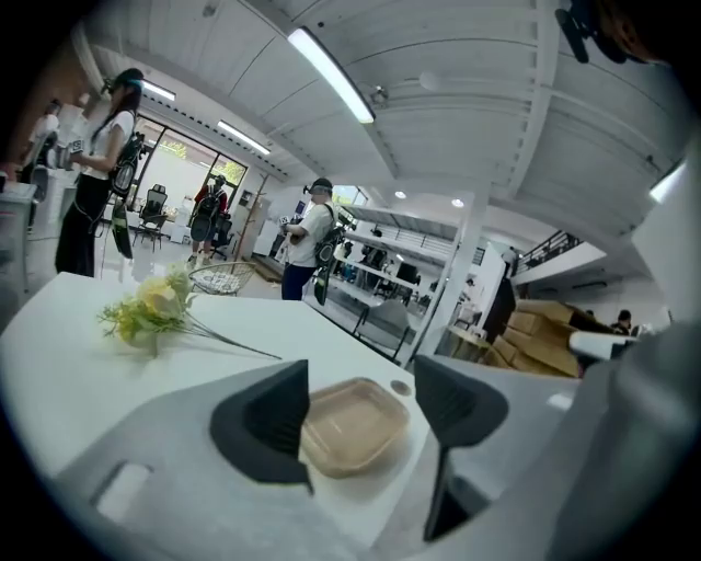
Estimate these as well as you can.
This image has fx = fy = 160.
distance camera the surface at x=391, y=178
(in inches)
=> Estimated at 106.2 in.
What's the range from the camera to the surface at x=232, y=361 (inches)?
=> Looks like 9.2 in.
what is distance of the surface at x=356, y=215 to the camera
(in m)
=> It's about 2.842 m away.
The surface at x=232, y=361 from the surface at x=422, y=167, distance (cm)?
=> ~312.6 cm
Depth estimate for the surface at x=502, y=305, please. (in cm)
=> It's about 322.3 cm away.
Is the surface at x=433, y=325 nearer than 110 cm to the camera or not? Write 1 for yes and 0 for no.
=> 0
